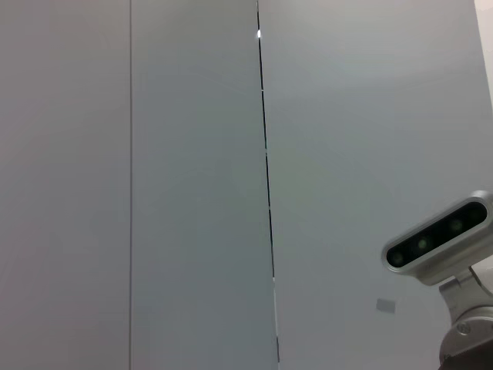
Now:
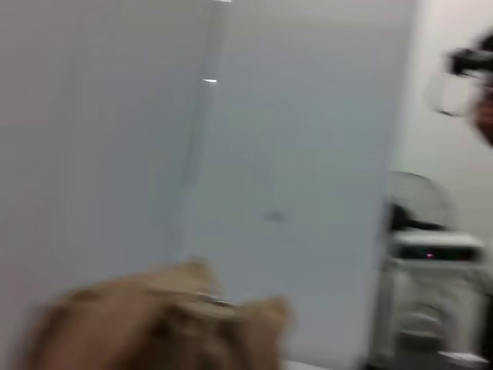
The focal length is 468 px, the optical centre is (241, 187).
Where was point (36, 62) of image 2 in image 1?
[87, 193]
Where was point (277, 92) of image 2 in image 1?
[342, 168]
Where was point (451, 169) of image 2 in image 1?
out of view
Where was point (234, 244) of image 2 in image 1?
[332, 348]
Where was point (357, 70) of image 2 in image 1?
[427, 125]
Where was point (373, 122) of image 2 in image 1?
[462, 177]
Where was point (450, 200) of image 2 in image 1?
out of view
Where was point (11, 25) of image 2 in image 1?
[56, 159]
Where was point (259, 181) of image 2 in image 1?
[344, 268]
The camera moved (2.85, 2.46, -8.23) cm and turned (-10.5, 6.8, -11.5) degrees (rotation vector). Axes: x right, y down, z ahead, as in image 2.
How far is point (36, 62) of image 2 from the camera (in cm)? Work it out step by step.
In image 1: (87, 193)
Lens distortion: small
With the camera's turn undone = (87, 193) rotated by (10.5, -6.8, 11.5) degrees = (30, 66)
Shift in x = 30 - 36 = -6 px, too small to triangulate
Estimated depth ≈ 55.4 cm
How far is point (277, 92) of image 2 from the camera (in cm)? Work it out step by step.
In image 1: (342, 168)
Lens distortion: small
With the camera's turn undone = (342, 168) rotated by (10.5, -6.8, 11.5) degrees = (297, 97)
Shift in x = 297 - 277 = 20 px
Pixels from centre = 297 - 241 = 56 px
Depth = (focal length * move right - pixels from centre * move ahead) / shift = (468 * 2.85 - 56 * (-8.23)) / 20 = (1333.8 - (-460.88)) / 20 = 1794.68 / 20 = 89.7 cm
